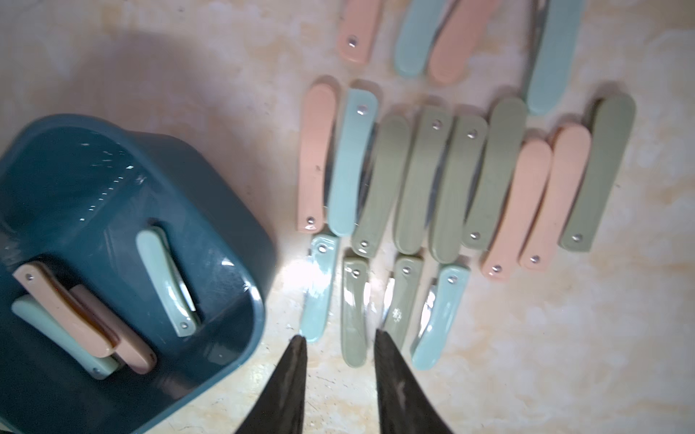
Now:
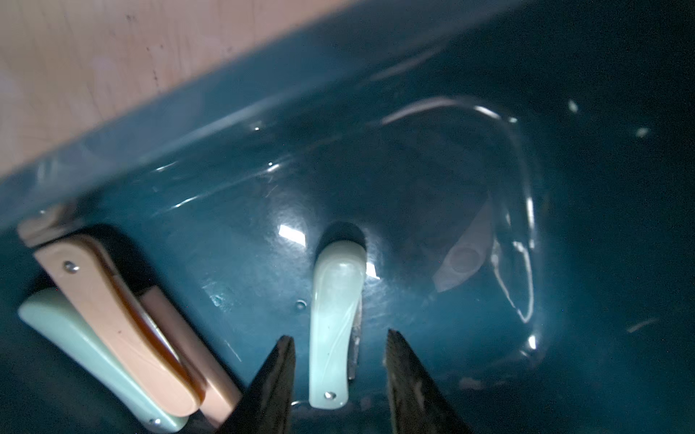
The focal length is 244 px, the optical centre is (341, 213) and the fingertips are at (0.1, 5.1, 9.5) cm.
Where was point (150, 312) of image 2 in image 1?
[76, 297]
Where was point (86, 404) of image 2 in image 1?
[55, 364]
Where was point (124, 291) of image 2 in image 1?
[59, 286]
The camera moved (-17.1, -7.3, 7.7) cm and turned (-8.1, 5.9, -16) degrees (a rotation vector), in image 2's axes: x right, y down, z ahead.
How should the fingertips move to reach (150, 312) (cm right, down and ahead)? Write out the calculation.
Same point in image 1: (76, 297)
Lens distortion: small
With the camera's turn undone = (76, 297) rotated by (8.1, -5.9, 16) degrees = (10, 182)
Disparity in x = 10 - 150 = -140 px
Pixels from centre = 10 - 341 = -331 px
Depth = (focal length * move right - pixels from centre * move ahead) / disparity = (244 * (-17.1) - (-331) * 7.7) / (-140) = (-4172.4 - (-2548.7)) / (-140) = -1623.7 / (-140) = 11.6 cm
Right of the camera: about -9.1 cm
Down from the camera: about 4.4 cm
From the fingertips = (right, down, depth) - fingertips = (-9.1, 4.4, 11.6) - (0.1, 5.1, 9.5) = (-9.2, -0.7, 2.1) cm
Between the fingers? no
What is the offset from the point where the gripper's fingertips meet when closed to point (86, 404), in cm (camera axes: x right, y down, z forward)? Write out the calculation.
Same point in image 1: (55, 364)
Lens distortion: small
With the camera's turn undone = (55, 364) rotated by (8.1, -5.9, 16) degrees = (-24, 246)
Disparity in y = 246 - 404 = -158 px
Pixels from centre = 246 - 213 = 33 px
Depth = (focal length * move down - pixels from centre * move ahead) / disparity = (244 * (-7.3) - 33 * 7.7) / (-158) = (-1781.2 - 254.1) / (-158) = -2035.3 / (-158) = 12.9 cm
Right of the camera: about -13.6 cm
Down from the camera: about 9.5 cm
From the fingertips = (right, down, depth) - fingertips = (-13.6, 9.5, 12.9) - (0.1, 5.1, 9.5) = (-13.7, 4.4, 3.4) cm
Between the fingers? no
